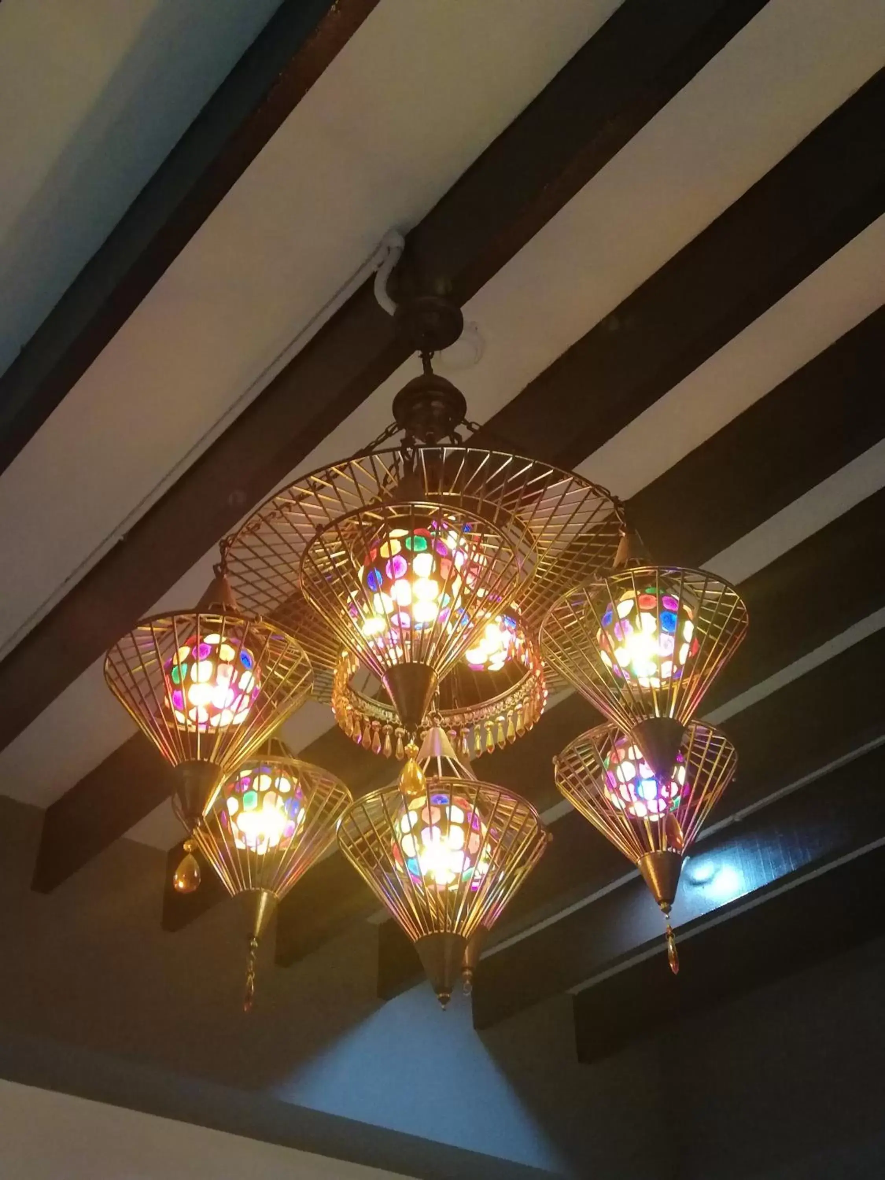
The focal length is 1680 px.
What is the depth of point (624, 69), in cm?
219.8
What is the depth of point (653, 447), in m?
2.827
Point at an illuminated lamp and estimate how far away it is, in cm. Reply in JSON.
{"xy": [443, 854], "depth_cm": 220.8}
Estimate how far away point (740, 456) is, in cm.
274.4
